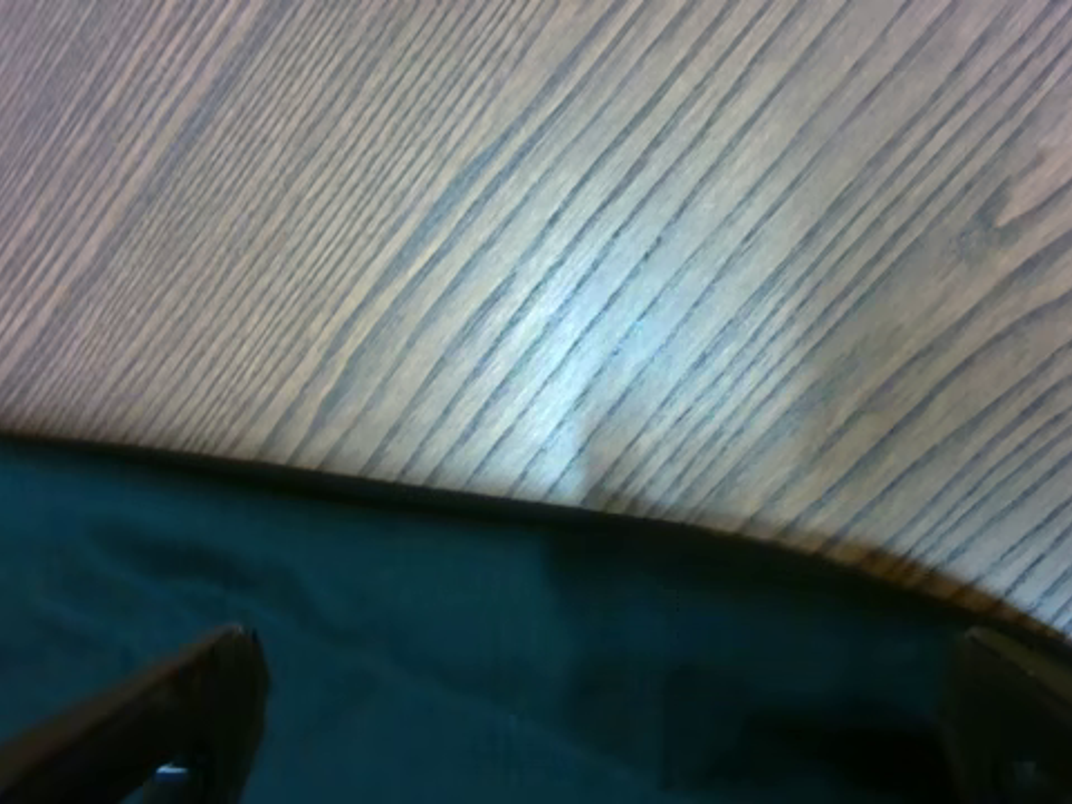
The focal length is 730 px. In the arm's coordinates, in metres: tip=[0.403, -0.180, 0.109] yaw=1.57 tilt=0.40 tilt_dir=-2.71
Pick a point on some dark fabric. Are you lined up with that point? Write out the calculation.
Dark fabric: at (530, 651)
Going straight down, the gripper lands at: (674, 493)
Offset right in the picture ≈ -0.043 m
Offset up in the picture ≈ -0.050 m
Picture right, in the arm's axes = (cos(yaw), sin(yaw)) = (cos(1.57), sin(1.57)) = (0.001, 1.000)
Picture up, in the arm's axes = (-sin(yaw), cos(yaw)) = (-1.000, 0.001)
Move = offset right · picture right + offset up · picture up = -0.043 · (0.001, 1.000) + (-0.050) · (-1.000, 0.001) = (0.050, -0.043) m
Goal = tip + move = (0.403, -0.180) + (0.050, -0.043) = (0.453, -0.223) m
Distance to move = √(0.050² + (-0.043)²) = 0.066 m
Lined up (within 0.02 m)? 0.066 ≥ 0.02, so no
